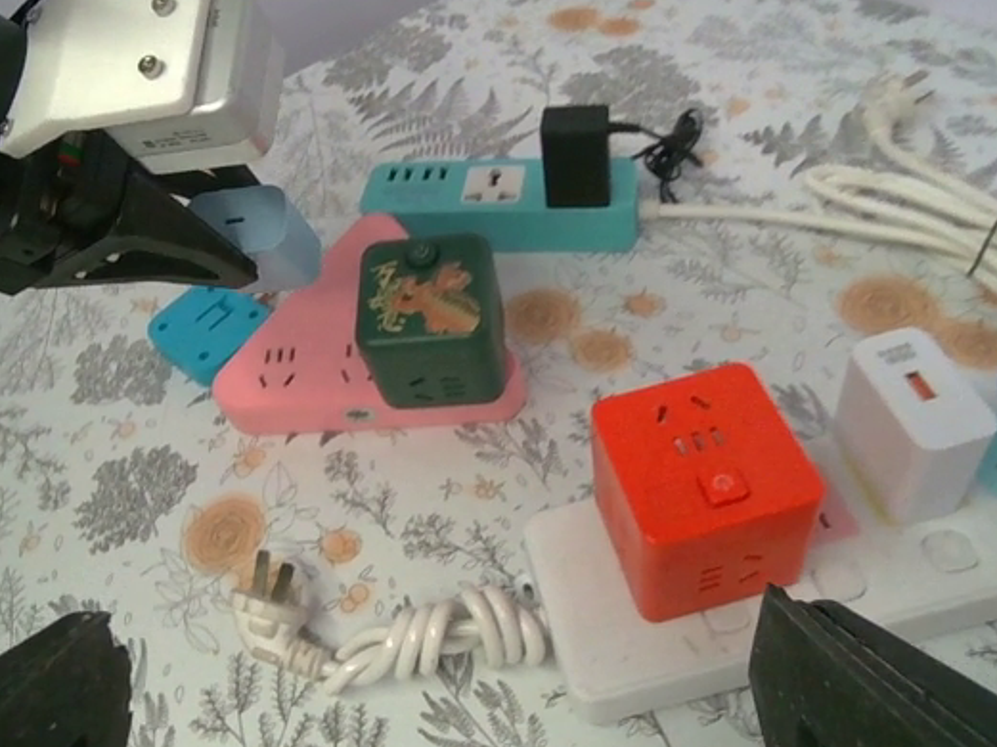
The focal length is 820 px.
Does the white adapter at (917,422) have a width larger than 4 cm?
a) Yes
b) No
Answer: a)
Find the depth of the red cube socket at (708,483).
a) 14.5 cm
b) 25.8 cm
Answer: b)
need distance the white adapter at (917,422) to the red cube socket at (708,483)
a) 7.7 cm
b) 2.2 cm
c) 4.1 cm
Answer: a)
